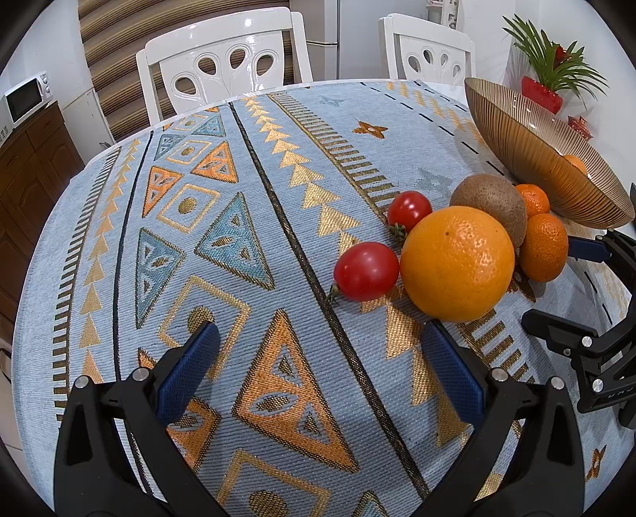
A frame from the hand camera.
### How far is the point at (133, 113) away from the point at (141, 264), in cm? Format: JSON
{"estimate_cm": 165.0}

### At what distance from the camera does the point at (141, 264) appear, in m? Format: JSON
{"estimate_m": 0.140}

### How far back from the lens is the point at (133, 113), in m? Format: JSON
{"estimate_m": 1.034}

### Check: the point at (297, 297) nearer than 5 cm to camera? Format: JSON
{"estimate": false}

